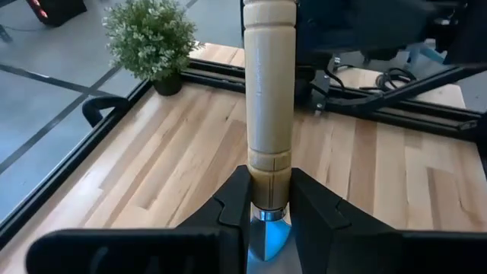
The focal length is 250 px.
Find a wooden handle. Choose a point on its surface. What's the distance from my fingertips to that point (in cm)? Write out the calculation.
Where the fingertips would meet: at (268, 182), depth ≈ 11.0 cm
Wooden handle: at (269, 15), depth ≈ 7.3 cm
Forward = object depth - fingertip depth = 7.3 - 11.0 = -3.7 cm
Right of the fingertips ≈ -0.3 cm
Down from the fingertips ≈ -5.6 cm
Distance = sqrt(forward^2 + right^2 + down^2) = sqrt((-3.7)^2 + (-0.3)^2 + (-5.6)^2) = 6.7 cm
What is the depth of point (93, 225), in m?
0.405
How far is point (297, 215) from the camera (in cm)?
9.0
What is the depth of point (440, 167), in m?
0.453
